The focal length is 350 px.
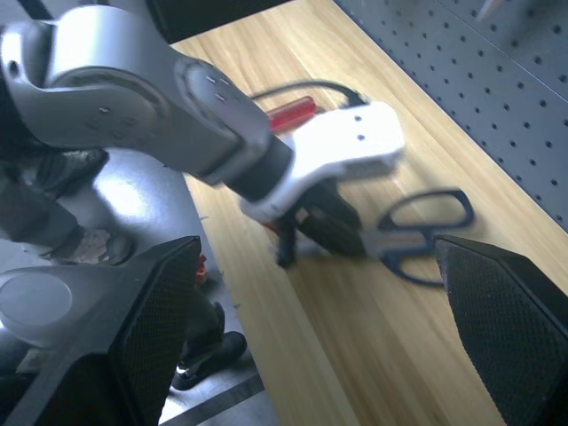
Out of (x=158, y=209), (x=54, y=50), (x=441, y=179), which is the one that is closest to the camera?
(x=54, y=50)

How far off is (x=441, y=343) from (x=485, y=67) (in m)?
0.258

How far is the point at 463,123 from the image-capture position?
1.251 ft

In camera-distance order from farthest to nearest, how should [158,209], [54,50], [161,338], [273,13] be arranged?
[158,209] > [273,13] > [54,50] > [161,338]

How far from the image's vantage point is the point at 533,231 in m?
0.314

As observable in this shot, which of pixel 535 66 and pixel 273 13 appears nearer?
pixel 535 66

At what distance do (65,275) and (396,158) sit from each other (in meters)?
0.320

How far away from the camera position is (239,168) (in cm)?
22.6

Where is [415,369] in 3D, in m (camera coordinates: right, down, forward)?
(0.107, 0.123, 0.272)

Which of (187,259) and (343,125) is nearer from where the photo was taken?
(187,259)

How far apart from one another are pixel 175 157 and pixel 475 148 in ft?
1.023

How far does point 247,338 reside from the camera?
298mm

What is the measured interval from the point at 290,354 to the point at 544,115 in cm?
29.4

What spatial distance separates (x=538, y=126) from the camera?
0.304 meters

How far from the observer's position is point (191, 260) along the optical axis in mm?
95

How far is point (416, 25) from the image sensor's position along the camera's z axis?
394 millimetres

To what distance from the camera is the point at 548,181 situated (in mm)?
316

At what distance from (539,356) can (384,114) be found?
19.0 cm

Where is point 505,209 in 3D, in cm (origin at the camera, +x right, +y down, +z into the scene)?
(21.4, -0.3, 32.8)

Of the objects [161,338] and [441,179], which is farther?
[441,179]

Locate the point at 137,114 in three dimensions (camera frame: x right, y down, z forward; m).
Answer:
(-0.072, -0.050, 0.177)

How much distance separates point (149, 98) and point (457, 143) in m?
0.322

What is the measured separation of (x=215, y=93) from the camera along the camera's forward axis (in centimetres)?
20.0
